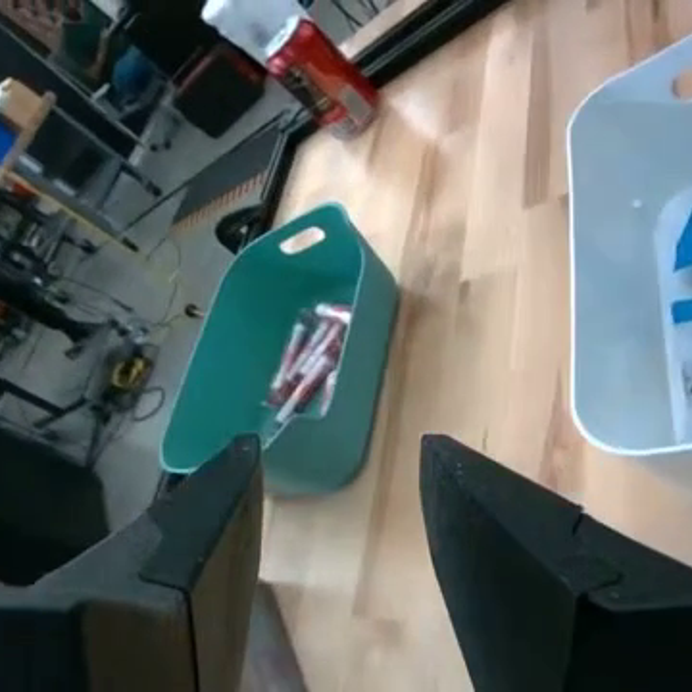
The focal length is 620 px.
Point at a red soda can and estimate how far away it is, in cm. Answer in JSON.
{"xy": [312, 68], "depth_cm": 60.9}
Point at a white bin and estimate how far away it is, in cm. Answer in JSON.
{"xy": [654, 143], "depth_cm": 30.4}
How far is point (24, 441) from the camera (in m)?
2.769
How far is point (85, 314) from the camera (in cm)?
416.6
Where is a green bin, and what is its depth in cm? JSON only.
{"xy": [273, 285], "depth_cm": 53.0}
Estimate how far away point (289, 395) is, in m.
0.489
